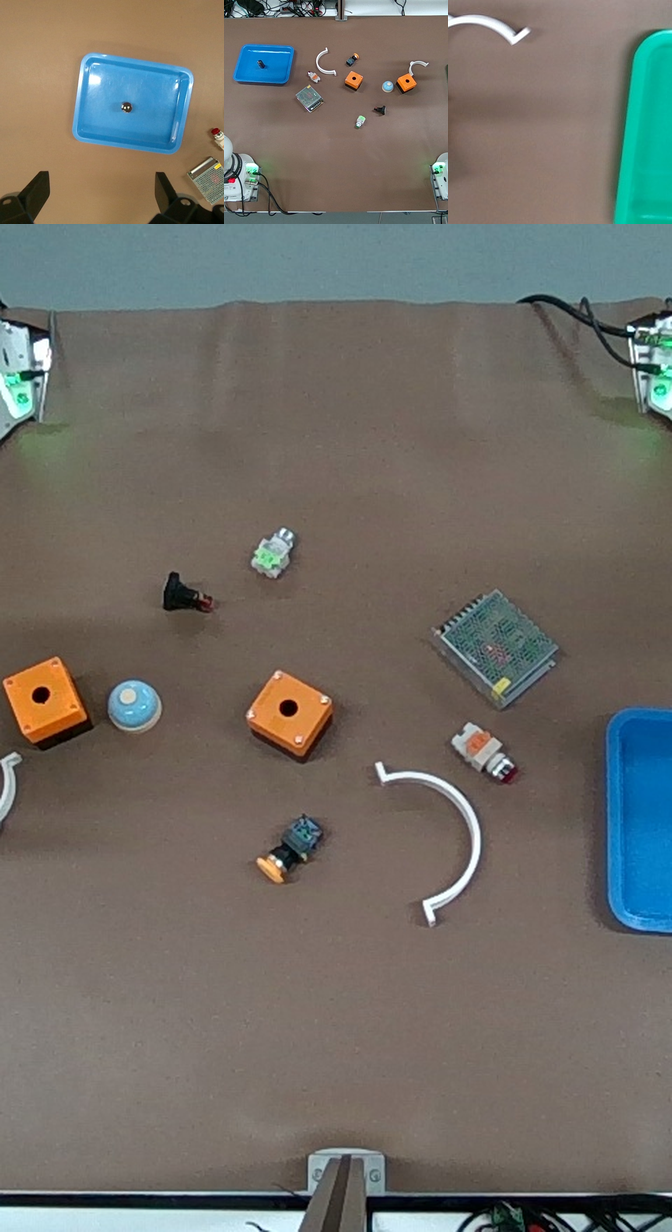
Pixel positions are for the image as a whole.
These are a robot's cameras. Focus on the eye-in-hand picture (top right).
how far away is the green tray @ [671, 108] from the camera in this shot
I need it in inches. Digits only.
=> 17.7
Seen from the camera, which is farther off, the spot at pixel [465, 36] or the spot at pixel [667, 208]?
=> spot at pixel [667, 208]
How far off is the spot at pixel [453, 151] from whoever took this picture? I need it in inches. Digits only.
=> 18.7
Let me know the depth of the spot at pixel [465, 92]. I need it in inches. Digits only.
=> 17.7
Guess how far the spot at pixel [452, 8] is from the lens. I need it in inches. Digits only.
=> 16.4
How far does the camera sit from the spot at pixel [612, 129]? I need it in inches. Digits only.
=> 18.1
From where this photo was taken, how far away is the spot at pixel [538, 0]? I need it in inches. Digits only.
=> 16.3
